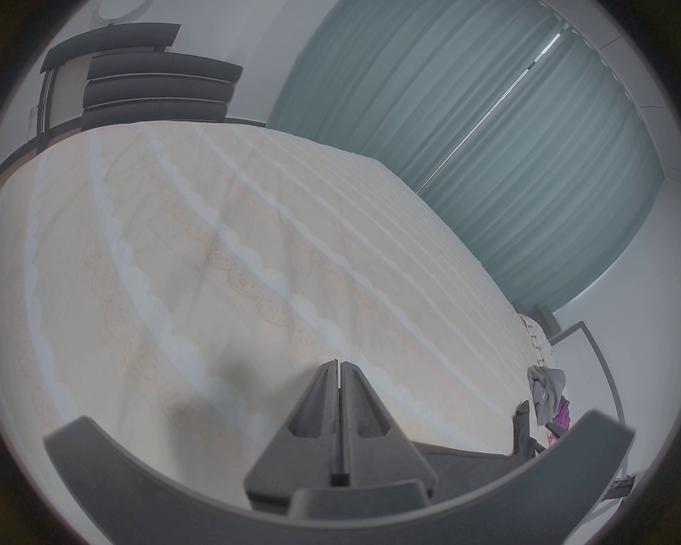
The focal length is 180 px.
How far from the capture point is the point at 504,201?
1.00 meters

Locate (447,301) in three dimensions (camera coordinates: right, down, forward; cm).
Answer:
(18.8, 5.0, 29.3)

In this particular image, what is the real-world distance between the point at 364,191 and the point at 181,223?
363 mm

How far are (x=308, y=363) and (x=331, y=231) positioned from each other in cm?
15.4

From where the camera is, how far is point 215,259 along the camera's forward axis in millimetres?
115

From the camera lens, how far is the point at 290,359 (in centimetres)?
10.5

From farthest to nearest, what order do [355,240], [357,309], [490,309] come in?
[490,309] > [355,240] > [357,309]

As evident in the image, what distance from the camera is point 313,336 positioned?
124 millimetres

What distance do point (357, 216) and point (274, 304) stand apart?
0.21 metres

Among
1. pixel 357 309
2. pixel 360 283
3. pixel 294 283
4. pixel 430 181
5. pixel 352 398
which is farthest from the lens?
pixel 430 181

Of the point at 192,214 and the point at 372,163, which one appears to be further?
the point at 372,163

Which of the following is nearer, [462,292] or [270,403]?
[270,403]

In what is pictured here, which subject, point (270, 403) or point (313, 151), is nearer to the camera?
point (270, 403)

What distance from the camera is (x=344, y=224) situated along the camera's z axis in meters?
0.25

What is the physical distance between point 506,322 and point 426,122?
4.427 feet

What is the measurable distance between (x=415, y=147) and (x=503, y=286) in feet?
4.45

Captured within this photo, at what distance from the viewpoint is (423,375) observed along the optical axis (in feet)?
0.52

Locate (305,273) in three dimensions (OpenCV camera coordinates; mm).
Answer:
(-30, 1, 155)

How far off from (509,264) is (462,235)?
0.49 metres

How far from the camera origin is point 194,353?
0.249 ft

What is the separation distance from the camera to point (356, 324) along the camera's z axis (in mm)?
151

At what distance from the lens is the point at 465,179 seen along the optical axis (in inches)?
42.38

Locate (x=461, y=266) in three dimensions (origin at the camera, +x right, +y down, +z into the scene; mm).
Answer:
(388, -18, 525)
